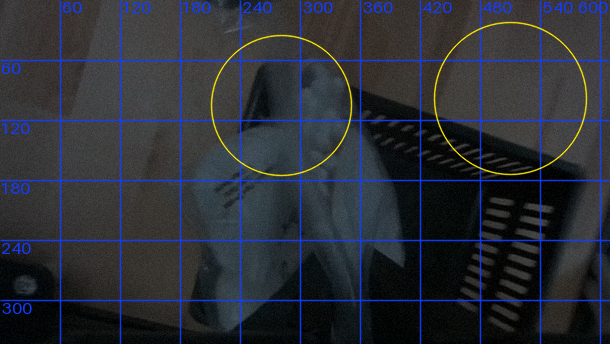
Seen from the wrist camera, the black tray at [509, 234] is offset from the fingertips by 9.3 centimetres right.
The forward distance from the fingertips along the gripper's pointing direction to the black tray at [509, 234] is 7.2 centimetres.
